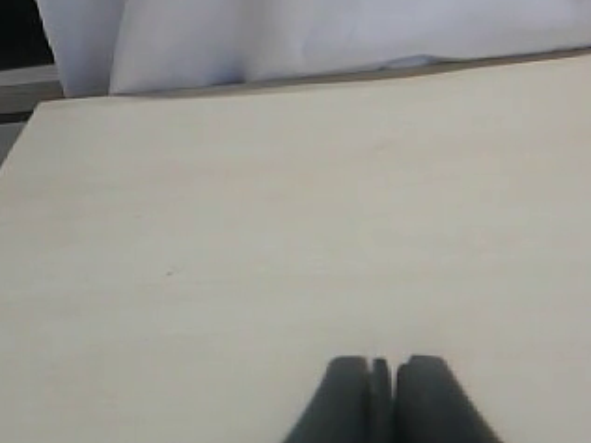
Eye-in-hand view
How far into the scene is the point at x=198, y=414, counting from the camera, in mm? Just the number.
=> 401
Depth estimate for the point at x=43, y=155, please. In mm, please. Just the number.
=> 640
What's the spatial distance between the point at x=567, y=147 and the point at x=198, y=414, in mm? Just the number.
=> 279
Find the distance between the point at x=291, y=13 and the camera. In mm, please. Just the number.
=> 648
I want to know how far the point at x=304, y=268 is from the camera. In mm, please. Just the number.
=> 480
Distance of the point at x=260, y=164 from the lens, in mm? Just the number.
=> 585
